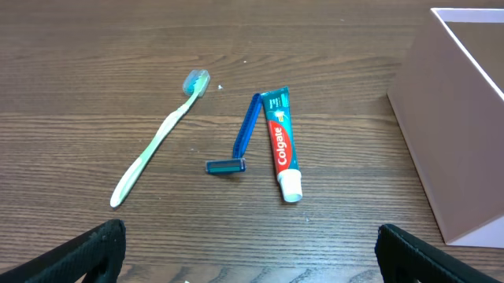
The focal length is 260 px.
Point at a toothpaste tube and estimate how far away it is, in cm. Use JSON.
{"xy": [276, 98], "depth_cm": 29.4}
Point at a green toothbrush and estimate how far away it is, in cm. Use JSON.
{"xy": [197, 82], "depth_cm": 31.2}
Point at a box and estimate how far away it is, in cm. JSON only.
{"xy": [445, 90], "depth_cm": 20.9}
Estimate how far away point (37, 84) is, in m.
0.34
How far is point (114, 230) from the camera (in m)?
0.09
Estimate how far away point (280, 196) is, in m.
0.23
